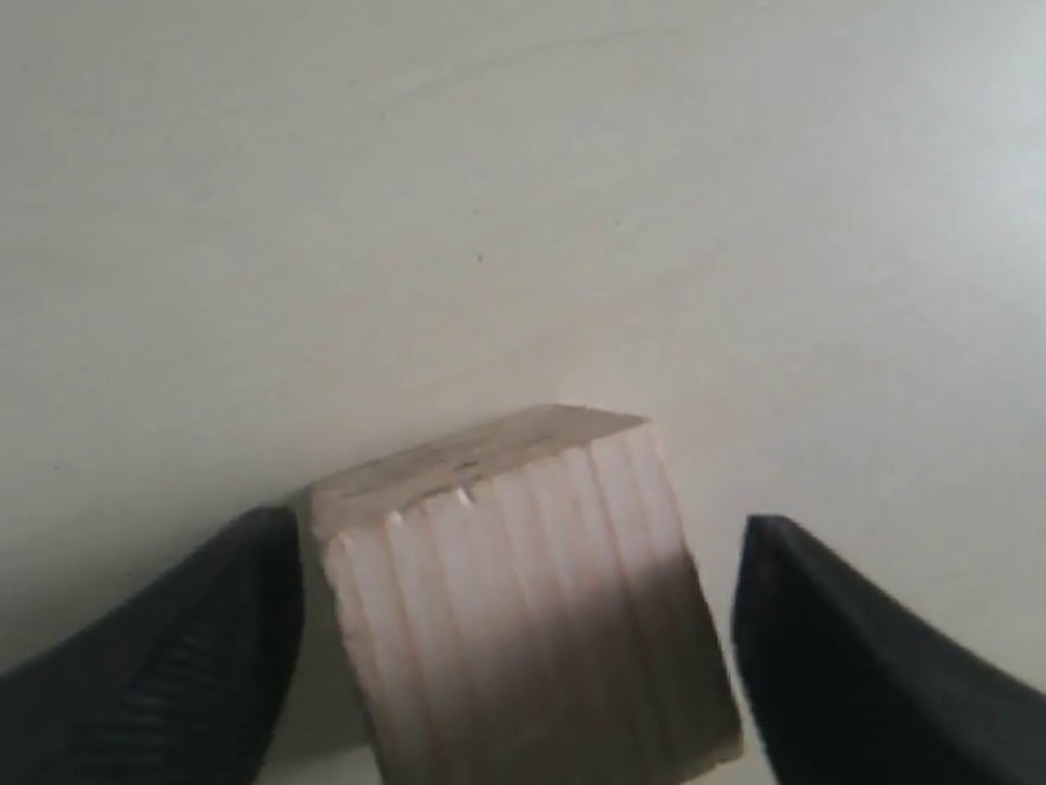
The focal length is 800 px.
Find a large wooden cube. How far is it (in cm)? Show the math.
Pixel: (528, 630)
Edge pixels: (355, 669), (695, 569)
Size in the image = √((695 - 355)² + (669 - 569)²) = 354 px
Actual size ≈ 4.7 cm
Distance = focal length × actual size / size in the image = 800 × 4.7 / 354 = 10.6 cm
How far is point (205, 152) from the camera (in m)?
0.142
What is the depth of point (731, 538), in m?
0.167
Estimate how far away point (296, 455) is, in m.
0.146
